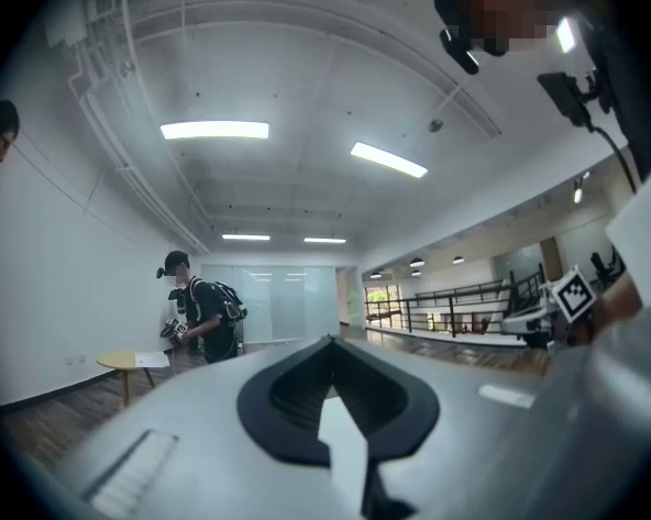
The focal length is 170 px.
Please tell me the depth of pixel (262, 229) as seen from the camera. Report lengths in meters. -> Around 4.78 m.
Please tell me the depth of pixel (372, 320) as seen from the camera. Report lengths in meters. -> Around 5.40 m.
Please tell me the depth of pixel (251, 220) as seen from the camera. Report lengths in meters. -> Around 4.30 m.
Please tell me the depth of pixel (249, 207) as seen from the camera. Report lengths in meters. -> Around 3.95 m.
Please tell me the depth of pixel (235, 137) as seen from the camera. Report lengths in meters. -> Around 2.06 m.
